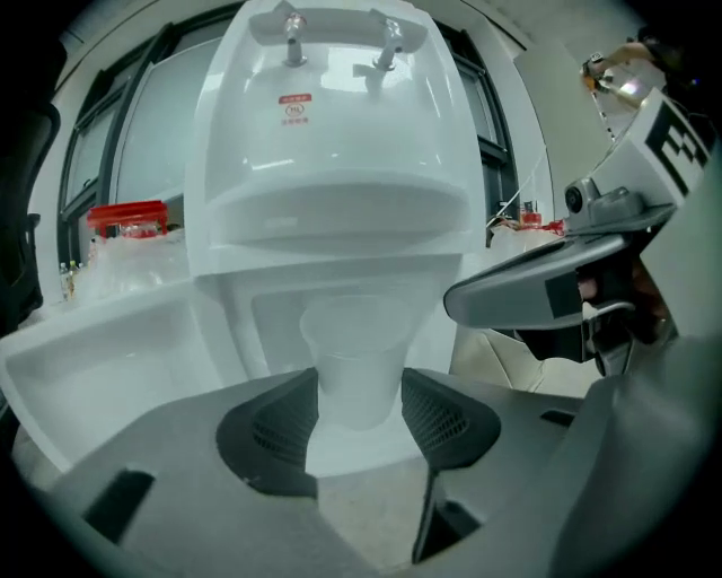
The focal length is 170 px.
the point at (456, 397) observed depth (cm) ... 5.4
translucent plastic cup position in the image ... (358, 362)
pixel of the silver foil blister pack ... Not in this picture
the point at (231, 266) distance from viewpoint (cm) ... 11.4
